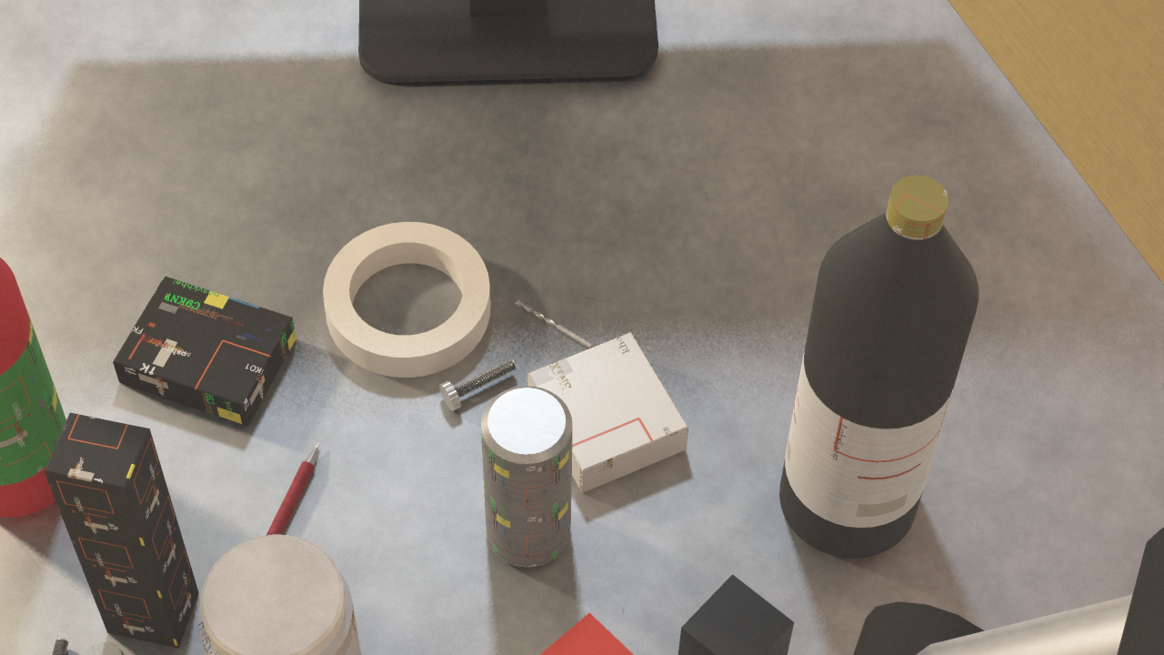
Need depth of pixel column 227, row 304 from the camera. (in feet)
4.5 ft
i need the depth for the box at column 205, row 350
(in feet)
4.5 ft
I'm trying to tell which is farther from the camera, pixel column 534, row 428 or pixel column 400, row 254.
pixel column 400, row 254
